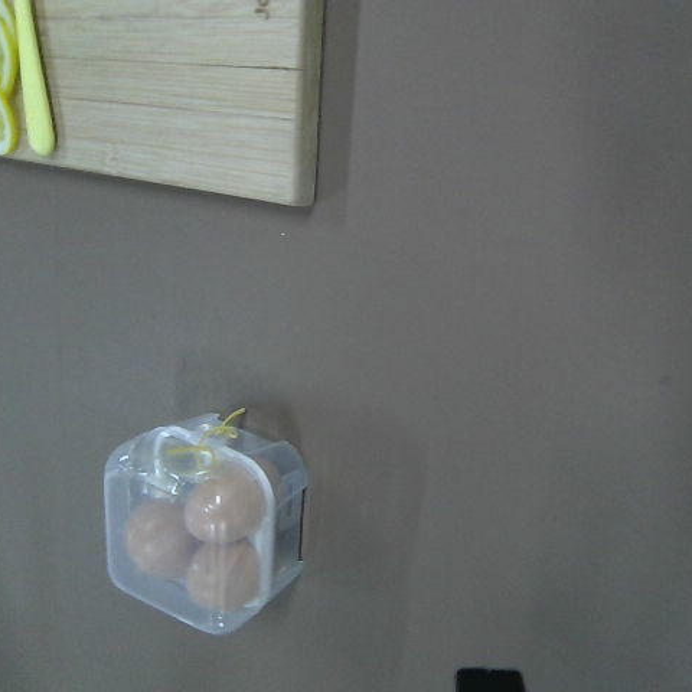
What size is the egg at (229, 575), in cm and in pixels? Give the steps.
True size ≈ 4.2 cm
Edges: (186, 575), (258, 575)
Size in the image = 258 − 186 = 72 px
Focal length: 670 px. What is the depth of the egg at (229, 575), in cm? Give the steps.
Depth = focal length × true size / size in the image = 670 × 4.2 / 72 = 39.1 cm
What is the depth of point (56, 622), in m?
0.592
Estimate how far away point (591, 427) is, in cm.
29.8
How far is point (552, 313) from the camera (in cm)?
29.6
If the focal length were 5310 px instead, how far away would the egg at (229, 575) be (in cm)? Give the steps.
Depth = focal length × true size / size in the image = 5310 × 4.2 / 72 = 309.8 cm
